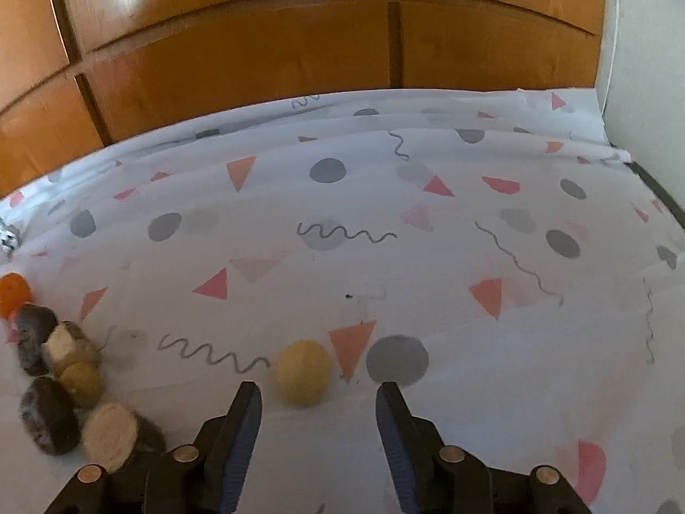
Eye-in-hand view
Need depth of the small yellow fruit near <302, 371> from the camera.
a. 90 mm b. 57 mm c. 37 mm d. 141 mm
d. 141 mm
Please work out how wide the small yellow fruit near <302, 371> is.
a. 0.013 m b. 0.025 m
b. 0.025 m
